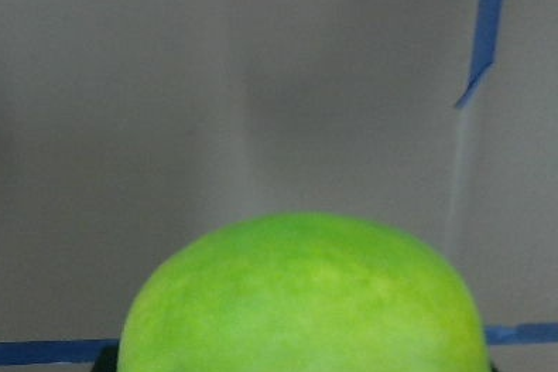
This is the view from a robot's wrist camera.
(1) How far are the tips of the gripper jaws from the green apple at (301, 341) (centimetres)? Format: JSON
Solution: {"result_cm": 3.4}
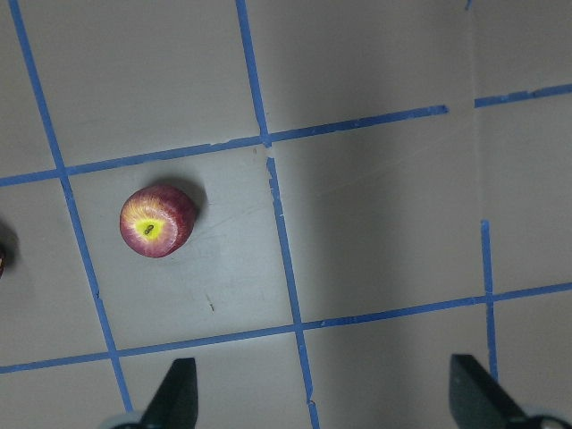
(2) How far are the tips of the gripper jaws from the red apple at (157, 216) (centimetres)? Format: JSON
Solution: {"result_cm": 30.8}
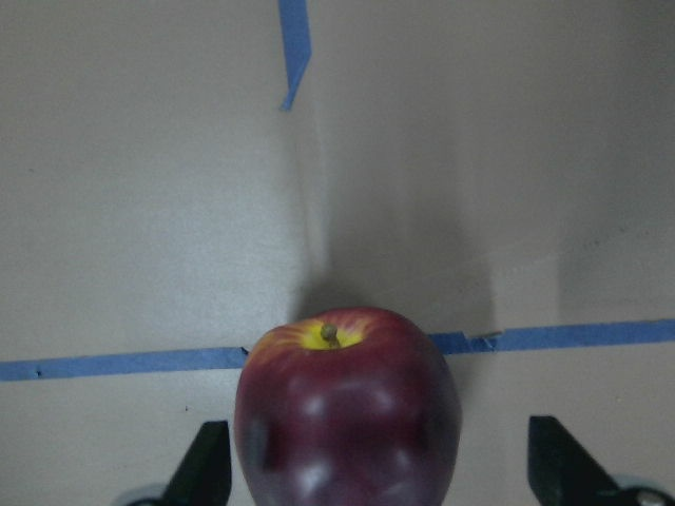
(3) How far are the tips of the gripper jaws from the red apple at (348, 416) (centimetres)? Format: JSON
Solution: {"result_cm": 2.2}
